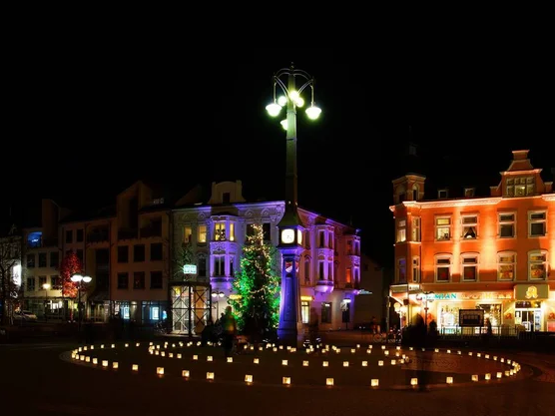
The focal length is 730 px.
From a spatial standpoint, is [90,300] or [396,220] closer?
[396,220]

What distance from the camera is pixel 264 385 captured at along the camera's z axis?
1649 cm

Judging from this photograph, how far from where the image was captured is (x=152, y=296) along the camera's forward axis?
215ft

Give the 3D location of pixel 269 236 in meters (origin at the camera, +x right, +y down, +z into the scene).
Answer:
(-0.70, 2.40, 60.16)

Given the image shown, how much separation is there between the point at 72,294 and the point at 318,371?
54.1 m

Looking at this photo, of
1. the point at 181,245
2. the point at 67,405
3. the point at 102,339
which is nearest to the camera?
the point at 67,405

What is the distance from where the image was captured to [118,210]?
6833cm

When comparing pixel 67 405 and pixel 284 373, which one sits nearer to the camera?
pixel 67 405

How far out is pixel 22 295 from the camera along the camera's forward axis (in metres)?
76.6

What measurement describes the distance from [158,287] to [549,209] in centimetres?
3415

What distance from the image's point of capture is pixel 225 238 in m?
60.1

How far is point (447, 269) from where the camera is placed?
4991cm

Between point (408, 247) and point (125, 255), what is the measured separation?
29.6m

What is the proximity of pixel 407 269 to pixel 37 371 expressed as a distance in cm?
3461

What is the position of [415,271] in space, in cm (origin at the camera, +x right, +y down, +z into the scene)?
(959, 443, 5042)

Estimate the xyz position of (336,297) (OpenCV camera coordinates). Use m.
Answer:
(5.49, 8.30, 67.16)

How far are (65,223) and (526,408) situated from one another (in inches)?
2558

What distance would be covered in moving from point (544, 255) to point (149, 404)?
3935 centimetres

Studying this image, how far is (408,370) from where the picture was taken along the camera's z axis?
68.4ft

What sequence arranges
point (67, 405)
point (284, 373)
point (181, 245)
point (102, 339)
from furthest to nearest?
point (181, 245) → point (102, 339) → point (284, 373) → point (67, 405)

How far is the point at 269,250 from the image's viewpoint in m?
50.4

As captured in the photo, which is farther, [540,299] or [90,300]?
[90,300]

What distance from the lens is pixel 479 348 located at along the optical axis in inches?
1380
